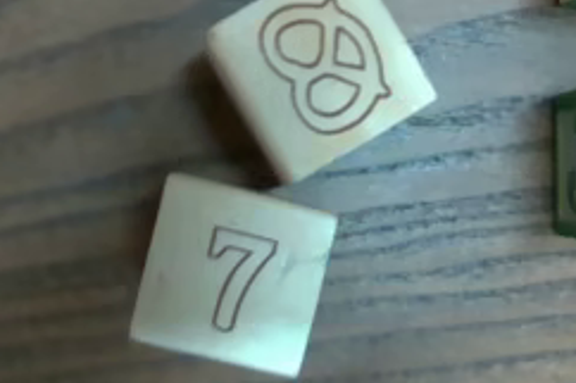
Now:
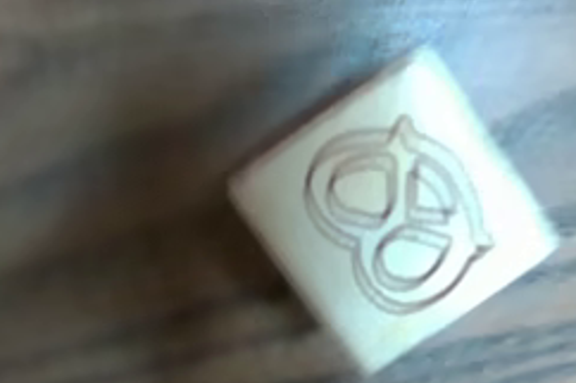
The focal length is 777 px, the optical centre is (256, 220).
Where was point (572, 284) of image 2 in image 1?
[464, 169]
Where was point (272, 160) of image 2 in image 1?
[238, 15]
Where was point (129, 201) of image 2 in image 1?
[125, 77]
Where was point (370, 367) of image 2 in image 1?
[297, 174]
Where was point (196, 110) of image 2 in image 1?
[182, 12]
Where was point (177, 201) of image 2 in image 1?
[161, 80]
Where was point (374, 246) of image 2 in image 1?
[306, 85]
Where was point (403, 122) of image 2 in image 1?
[330, 1]
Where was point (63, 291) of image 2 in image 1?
[65, 144]
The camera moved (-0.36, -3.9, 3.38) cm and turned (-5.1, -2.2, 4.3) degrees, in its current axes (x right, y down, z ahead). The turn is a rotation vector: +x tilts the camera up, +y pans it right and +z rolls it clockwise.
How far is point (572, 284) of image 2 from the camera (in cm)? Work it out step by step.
Match in image 1: (464, 169)
Lens distortion: small
With the camera's turn undone = (464, 169) rotated by (5.1, 2.2, -4.3) degrees = (492, 81)
Shift in y = 81 − 284 = -203 px
Pixels from centre = 81 − 220 = -139 px
Depth = (focal length × move down − pixels from centre × move ahead) ÷ shift = (777 × (-3.9) − (-139) × 3.38) ÷ (-203) = (-3030.3 − (-469.82)) ÷ (-203) = -2560.48 ÷ (-203) = 12.6 cm
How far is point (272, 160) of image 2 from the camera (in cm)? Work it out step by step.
Match in image 1: (238, 15)
Lens distortion: small
With the camera's turn undone = (238, 15) rotated by (5.1, 2.2, -4.3) degrees = (249, -60)
Shift in y = -60 − 160 = -220 px
Pixels from centre = -60 − 220 = -280 px
Depth = (focal length × move down − pixels from centre × move ahead) ÷ shift = (777 × (-3.9) − (-280) × 3.38) ÷ (-220) = (-3030.3 − (-946.4)) ÷ (-220) = -2083.9 ÷ (-220) = 9.5 cm
